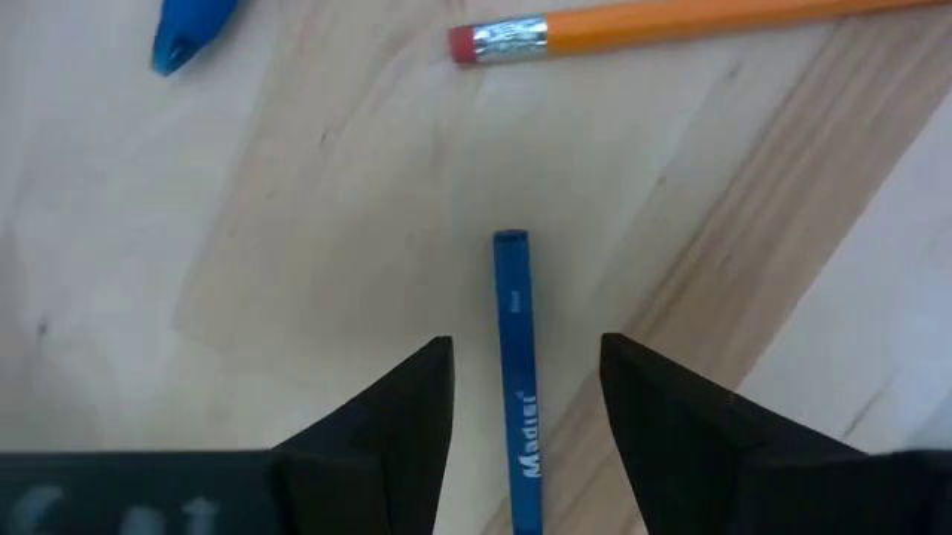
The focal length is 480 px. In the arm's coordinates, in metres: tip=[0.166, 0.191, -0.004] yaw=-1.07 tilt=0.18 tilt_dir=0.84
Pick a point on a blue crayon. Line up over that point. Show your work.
Blue crayon: pixel (512, 370)
Where the gripper would land: (525, 351)
Offset right in the picture ≈ -0.002 m
Offset up in the picture ≈ -0.004 m
Picture right, in the arm's axes = (cos(yaw), sin(yaw)) = (cos(-1.07), sin(-1.07)) = (0.480, -0.877)
Picture up, in the arm's axes = (-sin(yaw), cos(yaw)) = (0.877, 0.480)
Move = offset right * picture right + offset up * picture up = -0.002 * (0.480, -0.877) + (-0.004) * (0.877, 0.480) = (-0.004, 0.000) m
New position = tip + move = (0.166, 0.191) + (-0.004, 0.000) = (0.162, 0.191) m
Distance to move = sqrt((-0.004)^2 + 0.000^2) = 0.004 m
Lined up before moving (within 0.02 m)? 0.004 < 0.02, so yes
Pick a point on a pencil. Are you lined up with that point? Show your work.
Pencil: pixel (671, 23)
Where the gripper would land: (525, 351)
Offset right in the picture ≈ 0.029 m
Offset up in the picture ≈ 0.071 m
Picture right, in the arm's axes = (cos(yaw), sin(yaw)) = (cos(-1.07), sin(-1.07)) = (0.480, -0.877)
Picture up, in the arm's axes = (-sin(yaw), cos(yaw)) = (0.877, 0.480)
Move = offset right * picture right + offset up * picture up = 0.029 * (0.480, -0.877) + 0.071 * (0.877, 0.480) = (0.076, 0.009) m
New position = tip + move = (0.166, 0.191) + (0.076, 0.009) = (0.242, 0.200) m
Distance to move = sqrt(0.076^2 + 0.009^2) = 0.077 m
Lined up (within 0.02 m)? 0.077 >= 0.02, so no
